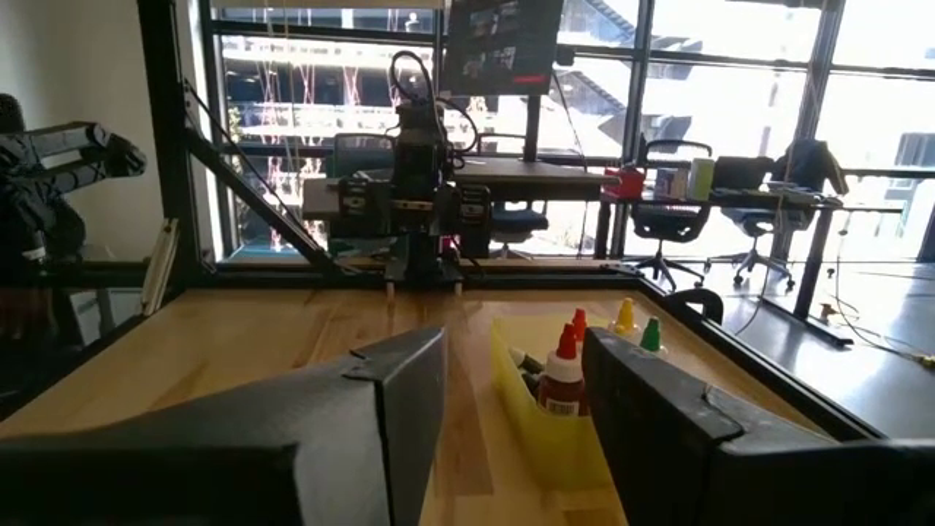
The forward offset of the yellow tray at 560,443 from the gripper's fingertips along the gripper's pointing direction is 17 cm.
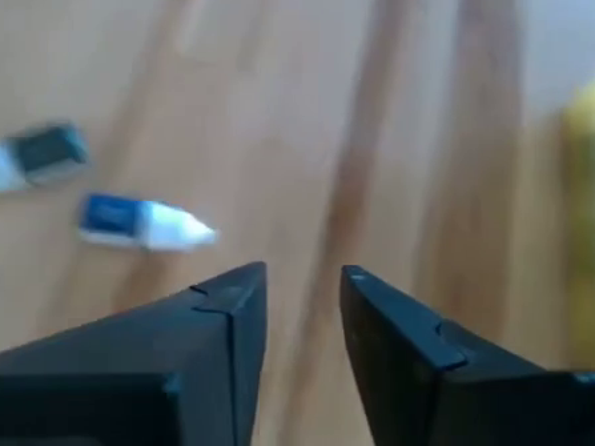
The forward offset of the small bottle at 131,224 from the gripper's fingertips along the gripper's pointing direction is 5 cm.
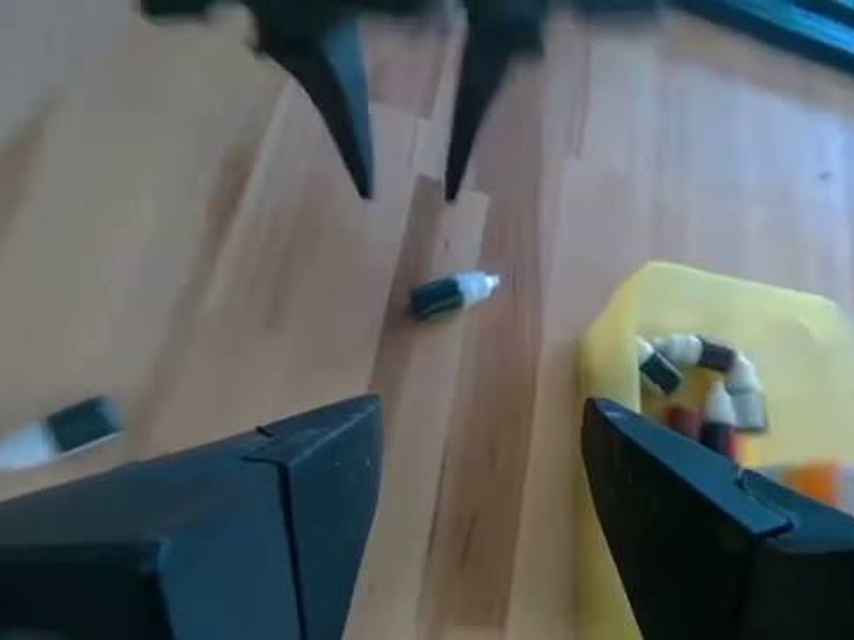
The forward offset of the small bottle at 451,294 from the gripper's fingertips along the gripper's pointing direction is 18 cm.
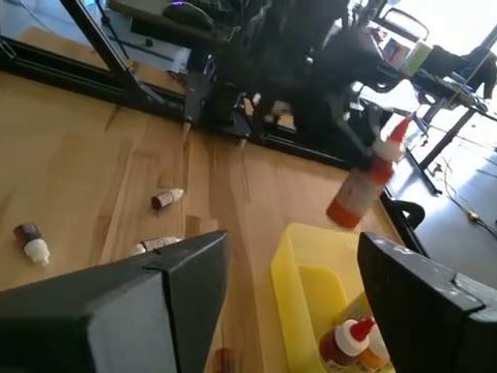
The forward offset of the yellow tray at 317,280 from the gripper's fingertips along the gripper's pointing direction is 29 cm.
